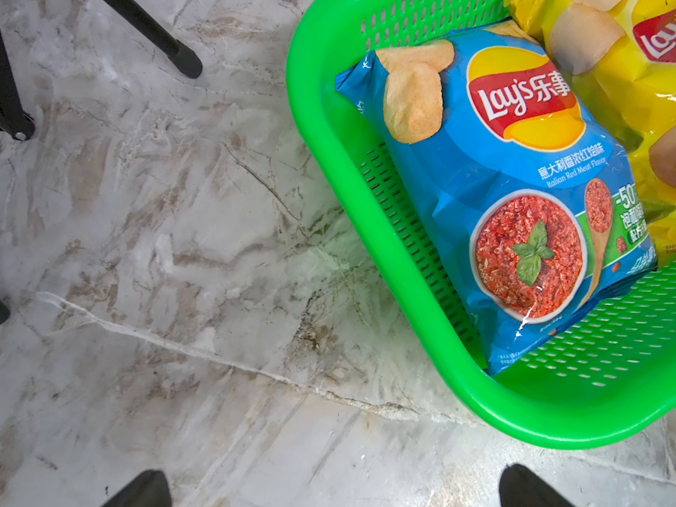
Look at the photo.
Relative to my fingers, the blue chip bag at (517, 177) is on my right.
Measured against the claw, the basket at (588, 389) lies right.
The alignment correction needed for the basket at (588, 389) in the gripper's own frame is 13 centimetres right and 3 centimetres down.
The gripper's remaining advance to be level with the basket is 7 centimetres.
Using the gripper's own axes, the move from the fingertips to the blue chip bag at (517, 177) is 10 centimetres right, 5 centimetres up and 13 centimetres forward.
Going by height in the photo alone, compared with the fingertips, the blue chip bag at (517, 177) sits higher.
